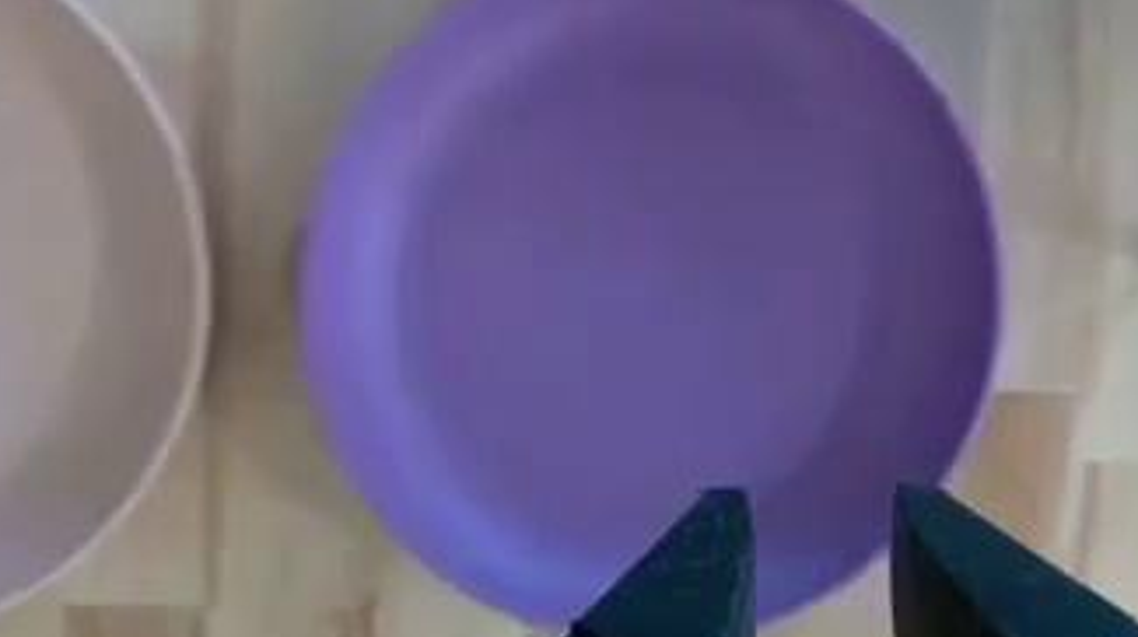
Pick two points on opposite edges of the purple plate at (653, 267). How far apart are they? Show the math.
Real span ≈ 19.7 cm
Edges: (299, 283), (999, 283)
Span in pixels = 999 - 299 = 700 px
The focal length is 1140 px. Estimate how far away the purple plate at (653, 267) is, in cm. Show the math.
Distance from the camera = focal length × real span / span in pixels = 1140 × 19.7 / 700 = 32.1 cm
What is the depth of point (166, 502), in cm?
32.8
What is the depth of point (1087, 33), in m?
0.353
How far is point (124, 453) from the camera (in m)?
0.315
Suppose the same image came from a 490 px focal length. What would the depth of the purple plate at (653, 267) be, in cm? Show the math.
Distance from the camera = focal length × real span / span in pixels = 490 × 19.7 / 700 = 13.8 cm
